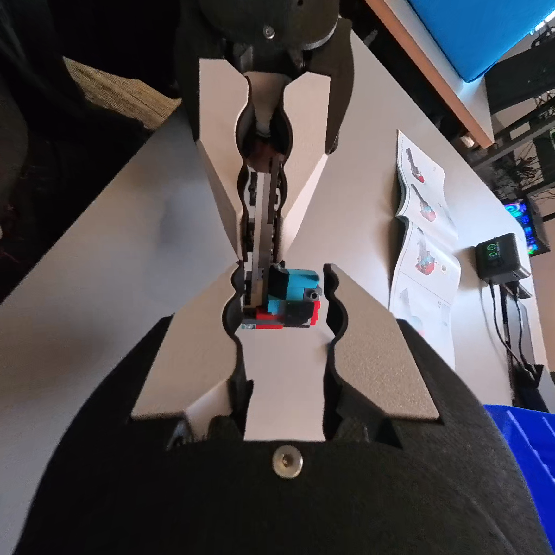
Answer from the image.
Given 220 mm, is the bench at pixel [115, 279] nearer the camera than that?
Yes.
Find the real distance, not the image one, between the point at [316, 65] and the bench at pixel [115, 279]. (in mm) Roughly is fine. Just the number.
173
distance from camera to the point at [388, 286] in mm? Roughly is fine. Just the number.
307
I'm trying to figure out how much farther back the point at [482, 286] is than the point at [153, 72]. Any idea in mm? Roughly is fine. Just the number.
203
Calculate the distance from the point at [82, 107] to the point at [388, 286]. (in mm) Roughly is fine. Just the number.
361
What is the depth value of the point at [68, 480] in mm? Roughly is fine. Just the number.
50
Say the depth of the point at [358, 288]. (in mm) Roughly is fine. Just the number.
109
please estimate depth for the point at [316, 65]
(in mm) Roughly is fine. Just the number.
140
